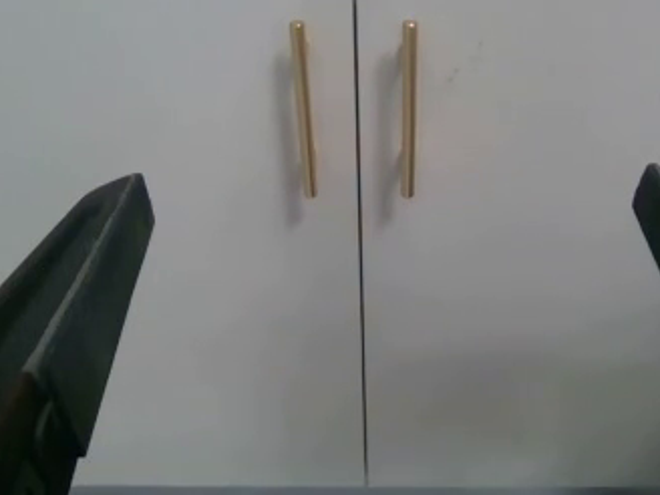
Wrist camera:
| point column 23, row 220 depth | 0.60 meters |
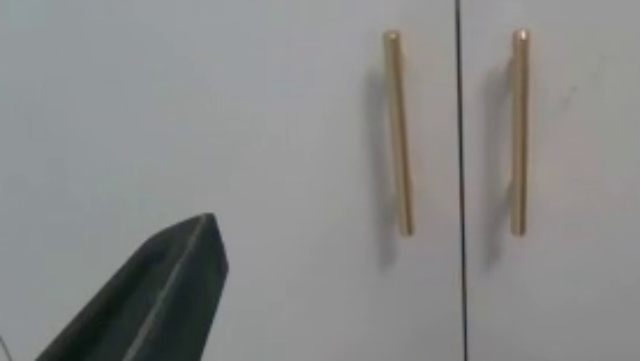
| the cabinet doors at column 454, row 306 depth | 0.60 meters |
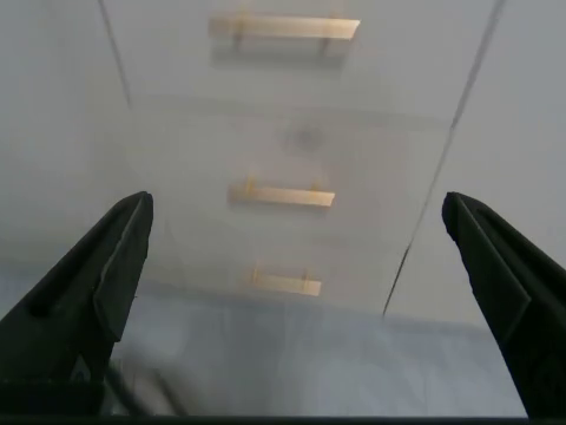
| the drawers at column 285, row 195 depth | 0.56 meters |
